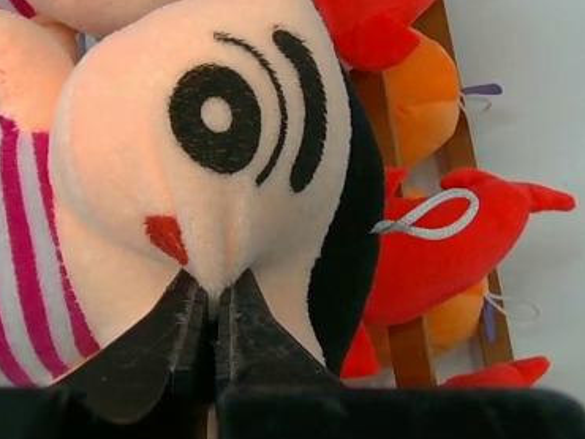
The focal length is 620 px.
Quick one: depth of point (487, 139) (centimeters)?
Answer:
It's about 49.7cm away.
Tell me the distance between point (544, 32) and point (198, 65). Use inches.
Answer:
They're about 17.6in apart.
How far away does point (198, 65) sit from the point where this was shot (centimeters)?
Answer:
About 12.9cm.
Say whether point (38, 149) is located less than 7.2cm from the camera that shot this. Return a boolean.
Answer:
False
